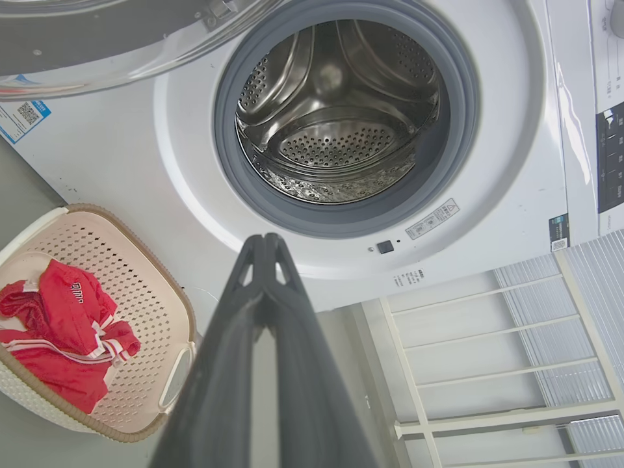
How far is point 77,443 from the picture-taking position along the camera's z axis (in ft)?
1.412

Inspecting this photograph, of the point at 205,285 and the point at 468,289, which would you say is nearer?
the point at 205,285

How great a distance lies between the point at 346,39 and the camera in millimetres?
682

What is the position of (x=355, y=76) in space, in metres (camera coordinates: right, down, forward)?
(0.100, -0.365, 0.743)

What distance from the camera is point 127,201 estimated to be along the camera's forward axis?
0.488m

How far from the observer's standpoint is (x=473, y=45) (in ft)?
1.212

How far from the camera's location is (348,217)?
0.537m

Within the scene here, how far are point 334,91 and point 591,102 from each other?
1.628ft

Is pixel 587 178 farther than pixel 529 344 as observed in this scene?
No

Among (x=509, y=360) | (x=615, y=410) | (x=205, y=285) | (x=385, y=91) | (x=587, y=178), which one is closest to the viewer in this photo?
(x=587, y=178)

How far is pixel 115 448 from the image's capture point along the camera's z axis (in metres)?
0.481

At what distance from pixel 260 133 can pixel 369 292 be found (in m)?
0.505

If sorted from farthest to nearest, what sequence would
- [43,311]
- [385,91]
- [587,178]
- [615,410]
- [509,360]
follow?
[509,360], [615,410], [385,91], [587,178], [43,311]

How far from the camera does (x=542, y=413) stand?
1669mm

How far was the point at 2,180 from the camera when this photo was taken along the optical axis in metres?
0.429

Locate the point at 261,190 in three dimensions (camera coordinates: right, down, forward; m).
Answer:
(-0.081, -0.069, 0.504)

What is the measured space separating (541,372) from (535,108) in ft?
5.868

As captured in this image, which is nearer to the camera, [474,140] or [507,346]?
[474,140]

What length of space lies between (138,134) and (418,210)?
42.7 cm

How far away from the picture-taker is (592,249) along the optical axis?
161.2cm

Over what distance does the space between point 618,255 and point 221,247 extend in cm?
192.9

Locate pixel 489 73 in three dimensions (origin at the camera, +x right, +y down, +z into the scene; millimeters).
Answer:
(205, -187, 385)

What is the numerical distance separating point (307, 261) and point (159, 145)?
0.307m
